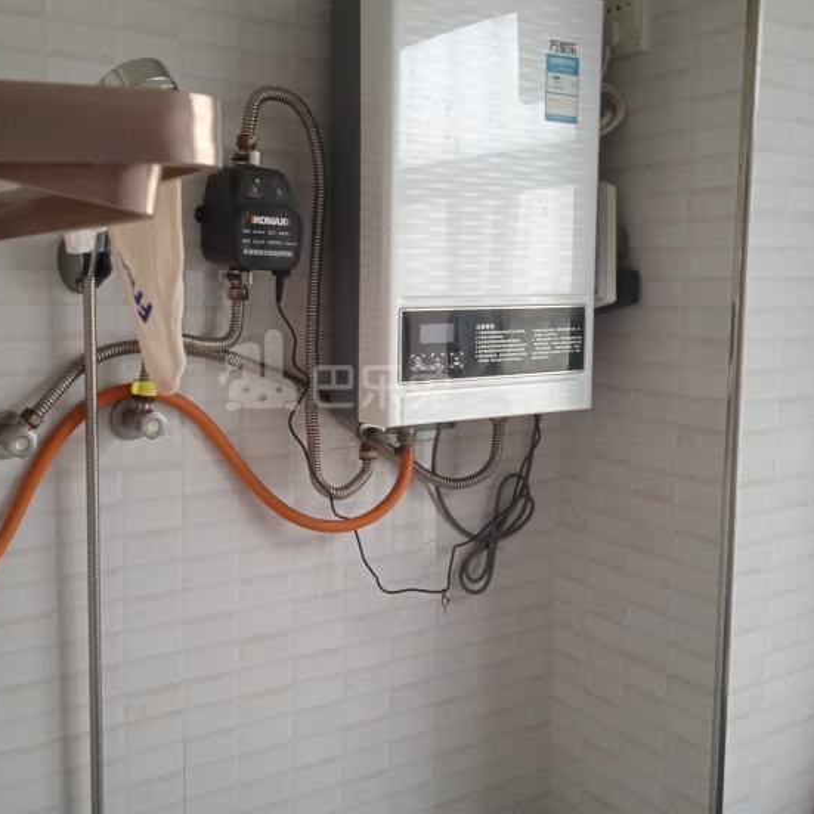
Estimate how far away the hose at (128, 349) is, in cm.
104.5
